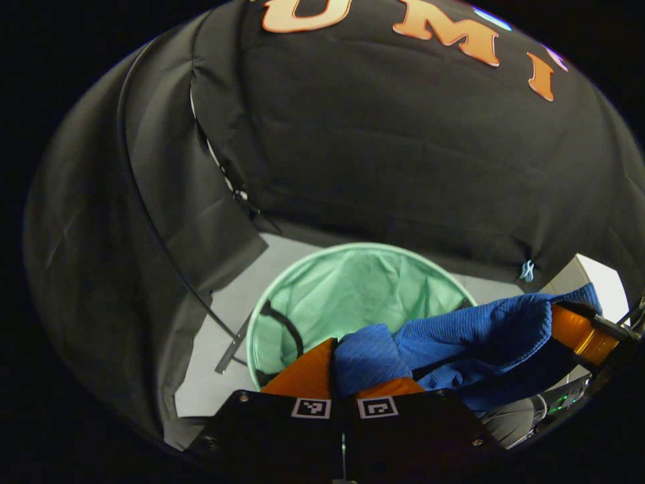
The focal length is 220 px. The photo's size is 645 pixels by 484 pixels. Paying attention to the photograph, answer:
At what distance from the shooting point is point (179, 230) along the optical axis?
66.1cm

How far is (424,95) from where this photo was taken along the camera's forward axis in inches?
16.82

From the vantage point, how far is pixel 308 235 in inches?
39.57

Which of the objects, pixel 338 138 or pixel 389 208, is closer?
pixel 338 138

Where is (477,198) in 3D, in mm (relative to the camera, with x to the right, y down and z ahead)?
(560, -184, 623)

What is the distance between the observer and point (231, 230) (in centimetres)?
86.9

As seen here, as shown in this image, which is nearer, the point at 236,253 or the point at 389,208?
the point at 389,208

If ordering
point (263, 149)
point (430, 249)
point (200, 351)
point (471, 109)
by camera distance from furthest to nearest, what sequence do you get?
1. point (430, 249)
2. point (263, 149)
3. point (200, 351)
4. point (471, 109)

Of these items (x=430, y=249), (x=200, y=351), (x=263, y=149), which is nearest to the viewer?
(x=200, y=351)

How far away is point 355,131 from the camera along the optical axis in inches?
23.32

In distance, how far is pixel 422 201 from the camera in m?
0.715

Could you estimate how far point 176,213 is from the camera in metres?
0.636

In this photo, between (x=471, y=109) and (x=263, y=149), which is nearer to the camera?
(x=471, y=109)

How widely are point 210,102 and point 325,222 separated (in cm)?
75.7

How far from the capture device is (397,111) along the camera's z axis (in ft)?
1.637

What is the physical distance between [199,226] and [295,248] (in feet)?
1.483

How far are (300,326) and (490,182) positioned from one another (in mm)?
773

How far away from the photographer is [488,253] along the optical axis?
0.786 meters

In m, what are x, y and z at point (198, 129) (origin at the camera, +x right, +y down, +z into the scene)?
(-0.479, -0.476, 0.604)

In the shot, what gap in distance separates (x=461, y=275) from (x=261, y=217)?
1.054 meters

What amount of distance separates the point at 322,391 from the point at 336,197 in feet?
2.618

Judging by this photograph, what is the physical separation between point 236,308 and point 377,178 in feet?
2.455

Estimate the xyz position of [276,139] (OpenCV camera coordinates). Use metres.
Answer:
(-0.174, -0.419, 0.686)
